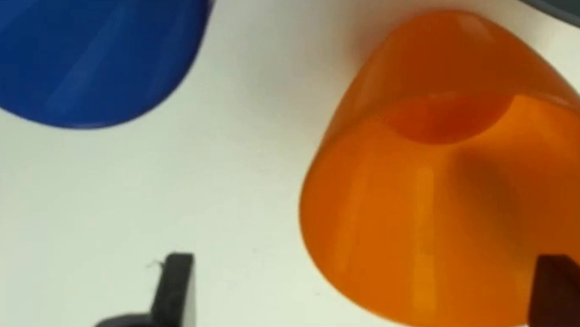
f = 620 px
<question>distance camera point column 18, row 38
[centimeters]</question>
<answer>Roughly 15.9 cm from the viewpoint.</answer>
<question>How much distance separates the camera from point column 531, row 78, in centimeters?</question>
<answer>It's roughly 14.7 cm from the lens.</answer>
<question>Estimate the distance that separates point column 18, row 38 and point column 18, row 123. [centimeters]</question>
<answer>About 10.7 cm.</answer>
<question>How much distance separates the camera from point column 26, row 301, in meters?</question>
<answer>I'd estimate 0.327 m.</answer>
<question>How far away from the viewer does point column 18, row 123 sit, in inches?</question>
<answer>10.1 in, roughly.</answer>
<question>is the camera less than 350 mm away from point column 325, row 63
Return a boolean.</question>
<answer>True</answer>
